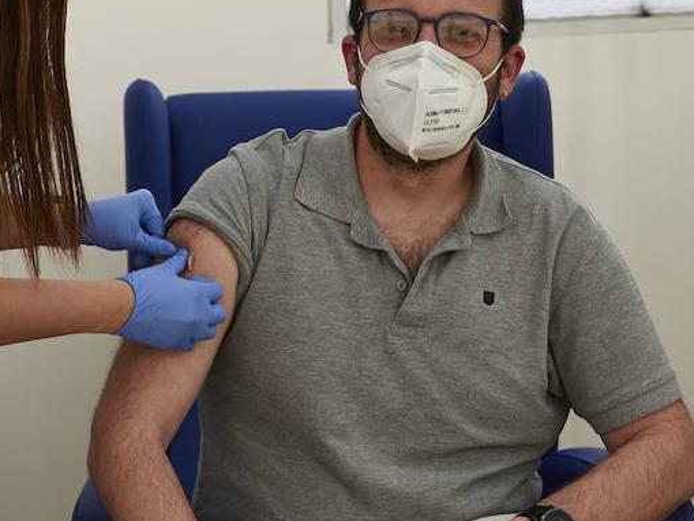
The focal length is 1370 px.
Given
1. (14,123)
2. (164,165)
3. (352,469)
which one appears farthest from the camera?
(164,165)

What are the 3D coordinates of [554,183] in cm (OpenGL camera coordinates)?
(26, 10, -177)

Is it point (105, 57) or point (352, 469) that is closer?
point (352, 469)

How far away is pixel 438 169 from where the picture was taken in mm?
1675

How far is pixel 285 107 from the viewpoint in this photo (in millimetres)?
1950

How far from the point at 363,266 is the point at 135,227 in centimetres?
27

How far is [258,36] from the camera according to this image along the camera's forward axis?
2373mm

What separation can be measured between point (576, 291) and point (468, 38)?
1.06 feet

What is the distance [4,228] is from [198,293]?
0.22m

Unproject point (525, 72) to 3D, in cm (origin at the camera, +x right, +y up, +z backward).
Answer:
(24, 26, -193)

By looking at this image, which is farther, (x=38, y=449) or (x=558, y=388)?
(x=38, y=449)

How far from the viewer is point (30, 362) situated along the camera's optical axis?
244 centimetres

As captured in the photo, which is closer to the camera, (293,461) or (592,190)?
(293,461)

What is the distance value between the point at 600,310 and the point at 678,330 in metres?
0.92

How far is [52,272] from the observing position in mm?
2363

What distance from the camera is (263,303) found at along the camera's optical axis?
1.62m

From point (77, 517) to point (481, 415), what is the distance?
489 millimetres

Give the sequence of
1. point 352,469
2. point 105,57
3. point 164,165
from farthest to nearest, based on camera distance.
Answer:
point 105,57
point 164,165
point 352,469

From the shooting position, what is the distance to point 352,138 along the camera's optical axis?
1729mm

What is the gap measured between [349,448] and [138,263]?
1.22ft

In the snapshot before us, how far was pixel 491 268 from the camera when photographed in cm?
165

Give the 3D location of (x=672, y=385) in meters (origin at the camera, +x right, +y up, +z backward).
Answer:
(0.37, -0.14, -1.65)

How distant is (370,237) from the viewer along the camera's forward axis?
1.63 metres
